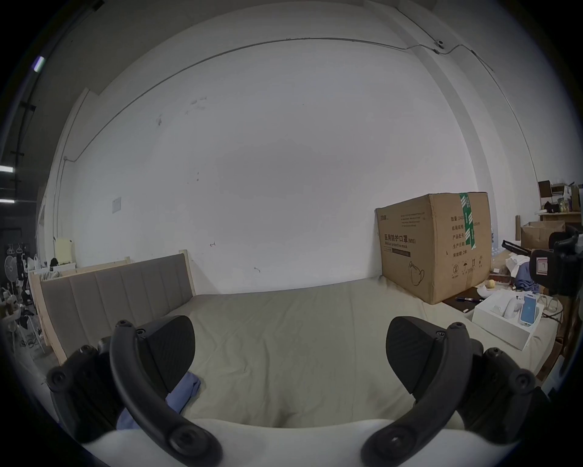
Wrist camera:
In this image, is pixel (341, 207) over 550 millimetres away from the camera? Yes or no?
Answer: yes
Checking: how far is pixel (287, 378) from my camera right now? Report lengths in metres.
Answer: 0.370 metres
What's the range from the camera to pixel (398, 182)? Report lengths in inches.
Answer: 45.7 inches
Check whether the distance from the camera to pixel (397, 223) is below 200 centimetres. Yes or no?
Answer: yes
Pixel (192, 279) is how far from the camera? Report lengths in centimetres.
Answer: 125.0 centimetres
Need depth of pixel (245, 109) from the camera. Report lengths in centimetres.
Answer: 121.4 centimetres
